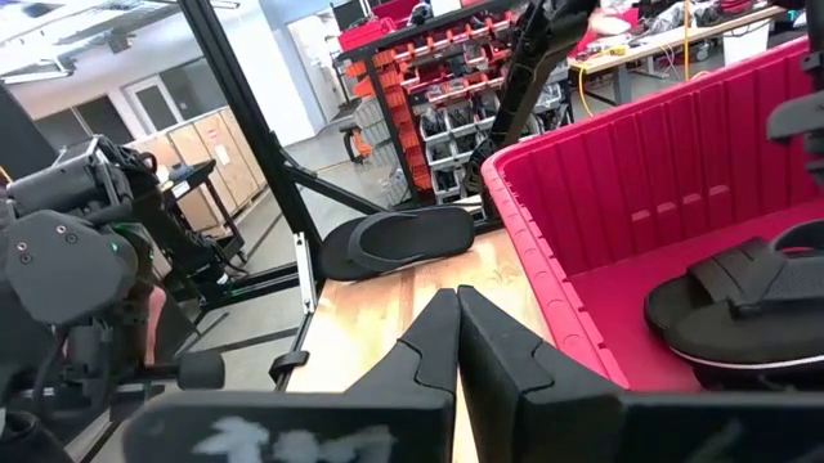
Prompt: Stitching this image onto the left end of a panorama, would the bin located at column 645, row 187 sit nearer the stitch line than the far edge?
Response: Yes

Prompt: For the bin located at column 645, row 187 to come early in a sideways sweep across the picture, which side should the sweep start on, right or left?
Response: Right

